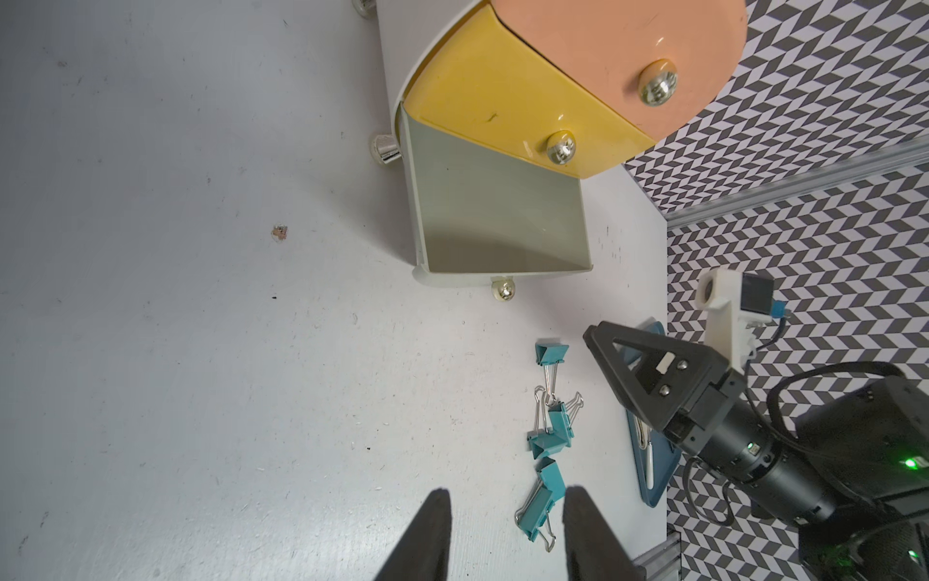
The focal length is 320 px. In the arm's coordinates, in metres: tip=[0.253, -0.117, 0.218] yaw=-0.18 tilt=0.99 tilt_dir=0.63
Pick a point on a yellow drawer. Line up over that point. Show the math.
Yellow drawer: pixel (488, 91)
Where the gripper would land: (290, 425)
Offset right in the picture: about 0.050 m
Offset up in the picture: about 0.192 m
Picture right, in the arm's axes = (cos(yaw), sin(yaw)) = (cos(-0.18), sin(-0.18)) = (0.984, -0.179)
Picture up, in the arm's axes = (-sin(yaw), cos(yaw)) = (0.179, 0.984)
Move = offset right * picture right + offset up * picture up = 0.050 * (0.984, -0.179) + 0.192 * (0.179, 0.984) = (0.084, 0.180) m
Target = tip + move = (0.253, -0.117) + (0.084, 0.180) = (0.337, 0.063) m
Distance to move = sqrt(0.084^2 + 0.180^2) = 0.199 m
Lined up already (within 0.02 m)? 0.199 >= 0.02, so no
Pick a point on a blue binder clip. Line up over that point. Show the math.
Blue binder clip: pixel (546, 495)
Where the gripper would land: (290, 425)
Offset right in the picture: about 0.282 m
Offset up in the picture: about -0.104 m
Picture right, in the arm's axes = (cos(yaw), sin(yaw)) = (cos(-0.18), sin(-0.18)) = (0.984, -0.179)
Picture up, in the arm's axes = (-sin(yaw), cos(yaw)) = (0.179, 0.984)
Move = offset right * picture right + offset up * picture up = 0.282 * (0.984, -0.179) + (-0.104) * (0.179, 0.984) = (0.259, -0.153) m
Target = tip + move = (0.253, -0.117) + (0.259, -0.153) = (0.512, -0.270) m
Distance to move = sqrt(0.259^2 + (-0.153)^2) = 0.301 m
Lined up already (within 0.02 m)? 0.301 >= 0.02, so no
